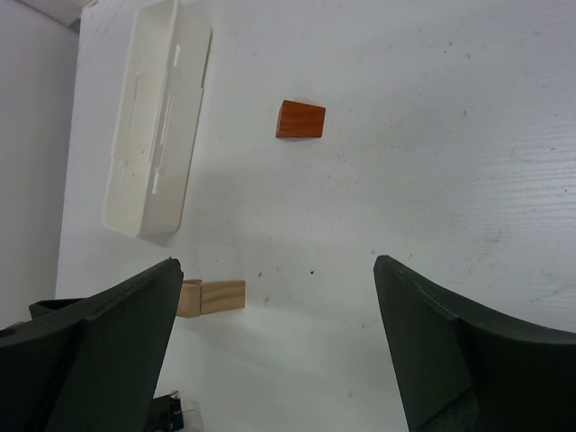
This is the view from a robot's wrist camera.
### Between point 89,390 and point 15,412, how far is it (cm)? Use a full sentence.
The actual distance between point 15,412 and point 89,390 is close to 2.0 cm.

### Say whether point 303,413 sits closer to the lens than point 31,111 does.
Yes.

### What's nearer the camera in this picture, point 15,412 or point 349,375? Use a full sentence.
Looking at point 15,412 and point 349,375, the camera sits closer to point 15,412.

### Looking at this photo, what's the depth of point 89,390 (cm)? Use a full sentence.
The estimated depth of point 89,390 from the camera is 8.1 cm.

